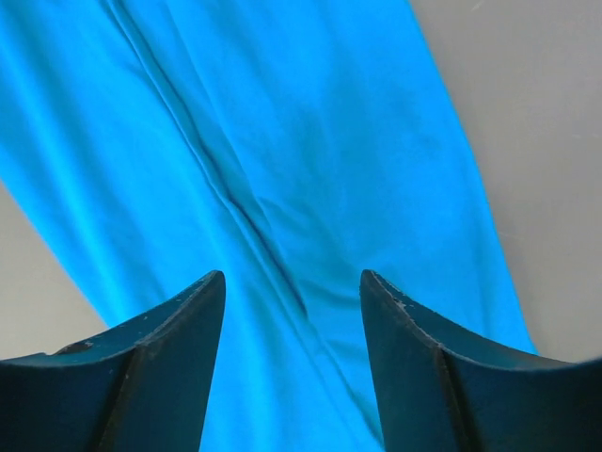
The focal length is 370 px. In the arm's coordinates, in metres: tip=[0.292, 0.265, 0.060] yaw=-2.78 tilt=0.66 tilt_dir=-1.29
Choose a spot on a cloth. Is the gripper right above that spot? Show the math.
Cloth: pixel (310, 122)
Where the gripper would land: (287, 249)
Error right in the image ≈ 0.011 m
Error up in the image ≈ 0.064 m
Image right, in the arm's axes = (cos(yaw), sin(yaw)) = (cos(-2.78), sin(-2.78)) = (-0.935, -0.354)
Image up, in the arm's axes = (-sin(yaw), cos(yaw)) = (0.354, -0.935)
Move = error right × image right + error up × image up = 0.011 × (-0.935, -0.354) + 0.064 × (0.354, -0.935) = (0.012, -0.064) m
New position = tip + move = (0.292, 0.265) + (0.012, -0.064) = (0.304, 0.201) m
Distance to move = √(0.012² + (-0.064)²) = 0.065 m
Lined up (within 0.02 m)? 0.065 ≥ 0.02, so no
